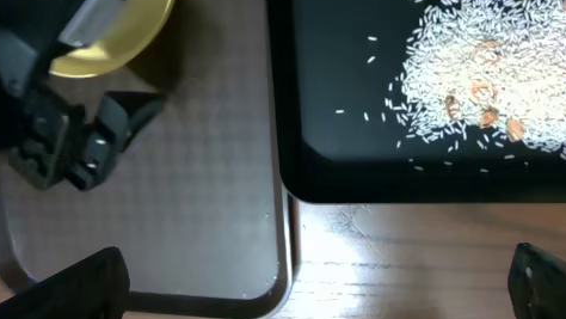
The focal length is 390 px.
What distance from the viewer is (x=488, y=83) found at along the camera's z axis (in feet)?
0.86

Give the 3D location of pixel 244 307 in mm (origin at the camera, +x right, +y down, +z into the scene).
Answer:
(-33, 130, 351)

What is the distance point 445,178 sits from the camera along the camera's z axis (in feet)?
0.93

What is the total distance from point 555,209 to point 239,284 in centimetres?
26.3

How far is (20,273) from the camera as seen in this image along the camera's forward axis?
1.343 feet

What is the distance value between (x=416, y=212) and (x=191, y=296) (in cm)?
21.6

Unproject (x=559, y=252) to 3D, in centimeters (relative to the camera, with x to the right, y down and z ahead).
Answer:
(20.9, 7.1, 28.0)

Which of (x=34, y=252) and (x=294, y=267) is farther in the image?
(x=34, y=252)

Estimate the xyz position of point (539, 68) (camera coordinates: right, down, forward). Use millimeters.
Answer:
(178, -63, 252)

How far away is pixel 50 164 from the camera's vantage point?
23.4 cm

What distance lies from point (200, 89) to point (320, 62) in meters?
0.10

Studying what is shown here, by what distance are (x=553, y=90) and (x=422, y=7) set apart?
0.11 meters

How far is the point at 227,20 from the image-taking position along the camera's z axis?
30.2cm

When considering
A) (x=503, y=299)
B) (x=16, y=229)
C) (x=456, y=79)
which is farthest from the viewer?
(x=16, y=229)

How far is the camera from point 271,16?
27.5cm

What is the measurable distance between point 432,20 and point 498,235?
17.0 centimetres

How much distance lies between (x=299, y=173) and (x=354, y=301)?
122 mm

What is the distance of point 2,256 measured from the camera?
0.41m

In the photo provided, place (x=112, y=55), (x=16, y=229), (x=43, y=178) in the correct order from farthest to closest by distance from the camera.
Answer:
(x=16, y=229) → (x=112, y=55) → (x=43, y=178)

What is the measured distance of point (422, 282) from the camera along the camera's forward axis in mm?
312

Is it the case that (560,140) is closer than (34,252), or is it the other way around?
(560,140)

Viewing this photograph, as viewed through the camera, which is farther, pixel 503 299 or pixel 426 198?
pixel 503 299

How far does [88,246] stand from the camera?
383mm
